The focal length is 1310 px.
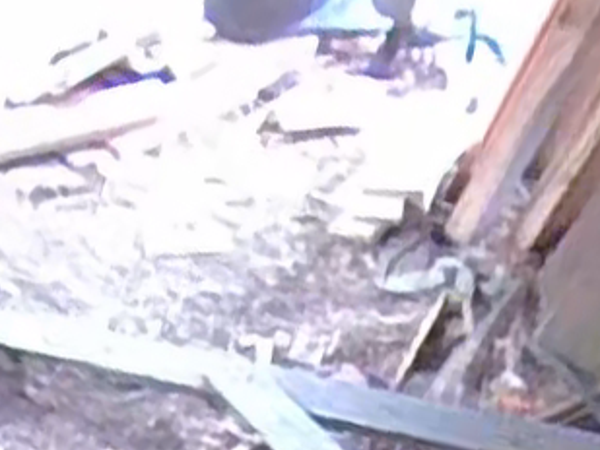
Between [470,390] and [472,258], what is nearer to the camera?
[470,390]

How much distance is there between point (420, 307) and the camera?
1278 millimetres

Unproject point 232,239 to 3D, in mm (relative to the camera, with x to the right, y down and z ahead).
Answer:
(-74, 16, 1419)

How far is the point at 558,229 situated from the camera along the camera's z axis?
138.0 cm

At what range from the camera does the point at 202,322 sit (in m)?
1.27

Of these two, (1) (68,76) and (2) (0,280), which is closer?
(2) (0,280)

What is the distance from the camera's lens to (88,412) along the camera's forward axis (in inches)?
44.16

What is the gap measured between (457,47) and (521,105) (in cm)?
70.5

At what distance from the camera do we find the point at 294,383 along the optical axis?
1.06 metres

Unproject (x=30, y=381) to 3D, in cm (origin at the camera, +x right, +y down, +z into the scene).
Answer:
(-24.0, 13.9, 116.0)

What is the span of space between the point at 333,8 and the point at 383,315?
2.909 feet

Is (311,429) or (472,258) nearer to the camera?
(311,429)

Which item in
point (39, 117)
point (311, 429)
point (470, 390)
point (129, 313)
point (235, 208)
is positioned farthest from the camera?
point (39, 117)

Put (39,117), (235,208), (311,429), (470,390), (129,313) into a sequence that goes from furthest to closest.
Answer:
(39,117), (235,208), (129,313), (470,390), (311,429)

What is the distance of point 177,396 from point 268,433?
111mm

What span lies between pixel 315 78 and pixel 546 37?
647 mm

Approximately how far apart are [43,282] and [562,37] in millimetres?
566

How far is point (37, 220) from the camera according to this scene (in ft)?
4.78

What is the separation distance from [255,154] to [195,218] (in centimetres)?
21.3

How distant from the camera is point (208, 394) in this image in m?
1.09

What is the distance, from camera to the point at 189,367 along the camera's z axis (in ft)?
3.59

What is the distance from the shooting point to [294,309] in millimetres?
1291

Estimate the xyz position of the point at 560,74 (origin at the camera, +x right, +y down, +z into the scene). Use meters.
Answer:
(0.248, -0.144, 1.247)
